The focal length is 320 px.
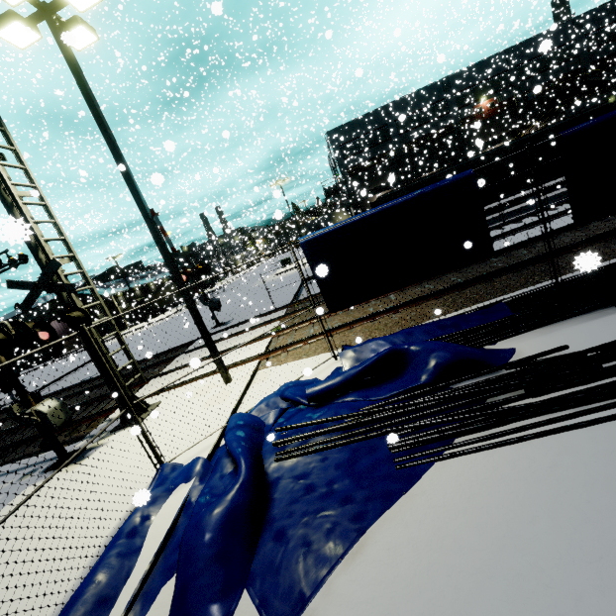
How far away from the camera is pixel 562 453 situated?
11.5ft

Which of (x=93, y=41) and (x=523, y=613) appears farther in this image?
(x=93, y=41)

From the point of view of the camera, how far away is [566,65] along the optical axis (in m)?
40.7

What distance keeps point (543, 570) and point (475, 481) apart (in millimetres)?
981

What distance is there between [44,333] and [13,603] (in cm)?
584

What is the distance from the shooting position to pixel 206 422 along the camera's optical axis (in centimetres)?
724

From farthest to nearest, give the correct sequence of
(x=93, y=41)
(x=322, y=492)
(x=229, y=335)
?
1. (x=229, y=335)
2. (x=93, y=41)
3. (x=322, y=492)

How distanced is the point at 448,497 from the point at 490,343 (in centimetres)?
340

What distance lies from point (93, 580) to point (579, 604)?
497cm

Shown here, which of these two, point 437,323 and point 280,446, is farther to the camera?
point 437,323

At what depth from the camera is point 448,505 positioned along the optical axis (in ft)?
11.2

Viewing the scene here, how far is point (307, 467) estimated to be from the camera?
4.72 m

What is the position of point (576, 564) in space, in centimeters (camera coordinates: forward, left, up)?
(257, -217, -207)

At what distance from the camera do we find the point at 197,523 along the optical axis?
12.6 ft

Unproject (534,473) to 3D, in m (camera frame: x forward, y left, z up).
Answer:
(3.42, -2.42, -1.78)

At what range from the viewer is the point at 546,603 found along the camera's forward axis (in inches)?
95.0

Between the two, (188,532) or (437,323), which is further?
(437,323)

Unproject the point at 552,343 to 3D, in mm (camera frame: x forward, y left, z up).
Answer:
(5465, -4159, -604)

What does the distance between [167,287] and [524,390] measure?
5409 centimetres

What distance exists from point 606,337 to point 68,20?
43.0ft

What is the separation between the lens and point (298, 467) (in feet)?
15.7

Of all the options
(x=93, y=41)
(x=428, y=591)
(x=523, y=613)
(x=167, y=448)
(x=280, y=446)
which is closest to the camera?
(x=523, y=613)

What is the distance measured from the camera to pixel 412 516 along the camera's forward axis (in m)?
3.46
